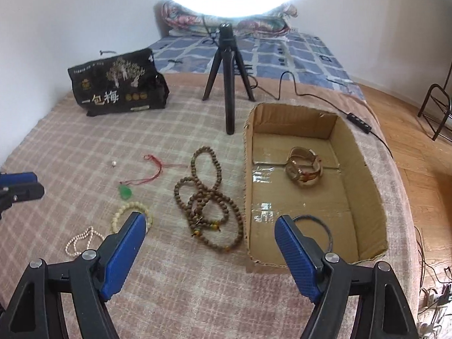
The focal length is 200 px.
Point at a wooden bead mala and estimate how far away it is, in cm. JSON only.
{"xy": [198, 221], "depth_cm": 24.9}
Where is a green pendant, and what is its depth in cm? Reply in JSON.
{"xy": [124, 192], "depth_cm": 29.0}
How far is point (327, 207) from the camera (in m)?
0.24
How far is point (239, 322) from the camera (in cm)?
16.5
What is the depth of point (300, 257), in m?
0.07
